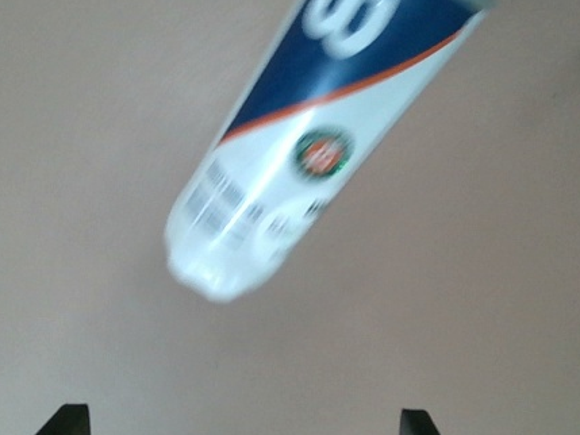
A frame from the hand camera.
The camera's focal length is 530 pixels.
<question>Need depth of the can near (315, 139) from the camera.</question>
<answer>24.9 centimeters.</answer>
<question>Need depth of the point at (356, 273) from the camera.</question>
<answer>36.6 centimeters.</answer>
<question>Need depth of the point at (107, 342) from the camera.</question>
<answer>44.6 centimeters.</answer>
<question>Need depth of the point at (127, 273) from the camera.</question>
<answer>40.3 centimeters.</answer>
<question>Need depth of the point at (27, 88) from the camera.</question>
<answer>33.9 centimeters.</answer>
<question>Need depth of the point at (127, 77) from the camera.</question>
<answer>32.4 centimeters.</answer>
